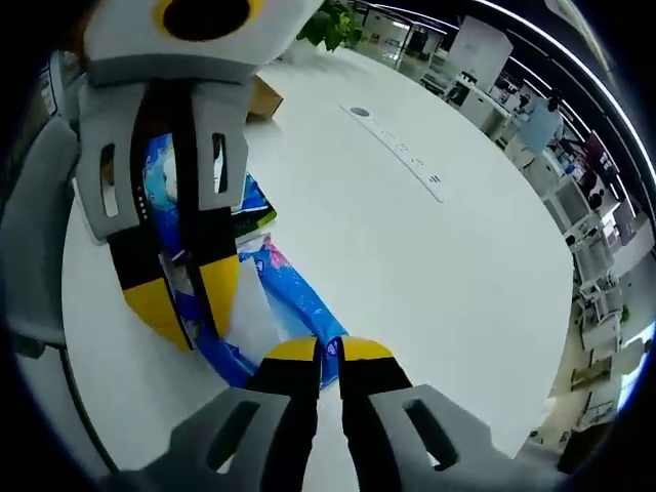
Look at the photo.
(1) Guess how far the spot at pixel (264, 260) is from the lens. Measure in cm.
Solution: 15.0
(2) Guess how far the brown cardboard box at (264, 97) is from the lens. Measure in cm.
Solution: 25.8
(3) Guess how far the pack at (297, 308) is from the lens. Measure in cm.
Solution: 13.6
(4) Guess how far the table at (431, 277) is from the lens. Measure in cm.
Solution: 22.5
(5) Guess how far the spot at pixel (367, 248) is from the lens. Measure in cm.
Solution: 22.7
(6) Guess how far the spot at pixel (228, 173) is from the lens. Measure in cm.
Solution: 8.6
